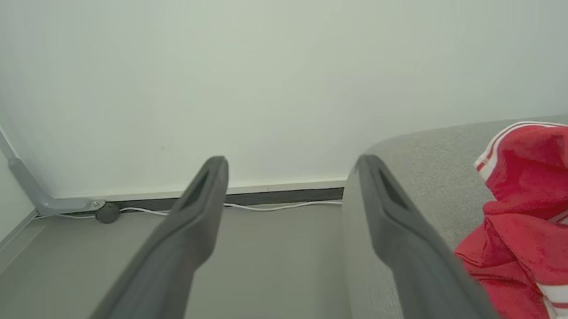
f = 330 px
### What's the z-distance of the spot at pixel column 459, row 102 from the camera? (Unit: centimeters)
Around 71 centimeters.

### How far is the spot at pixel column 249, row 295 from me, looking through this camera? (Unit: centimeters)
Around 68 centimeters.

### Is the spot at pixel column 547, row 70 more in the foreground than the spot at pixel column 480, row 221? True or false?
False.

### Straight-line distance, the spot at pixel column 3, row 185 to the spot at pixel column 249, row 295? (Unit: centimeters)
Around 70 centimeters.

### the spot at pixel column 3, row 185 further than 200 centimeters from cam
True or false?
False.

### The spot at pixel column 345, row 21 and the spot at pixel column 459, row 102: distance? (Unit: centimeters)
Around 31 centimeters.

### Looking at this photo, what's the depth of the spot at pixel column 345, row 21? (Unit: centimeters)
Around 64 centimeters.

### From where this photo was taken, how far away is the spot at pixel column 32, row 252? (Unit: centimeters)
Around 88 centimeters.

